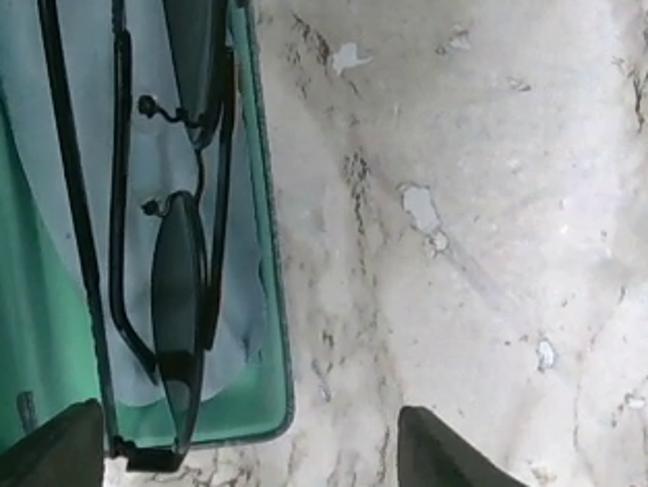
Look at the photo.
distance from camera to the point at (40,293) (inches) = 7.9
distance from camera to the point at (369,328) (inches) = 8.6
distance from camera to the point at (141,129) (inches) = 6.7
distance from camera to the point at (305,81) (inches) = 8.0
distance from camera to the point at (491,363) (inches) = 8.8
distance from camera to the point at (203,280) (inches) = 6.9
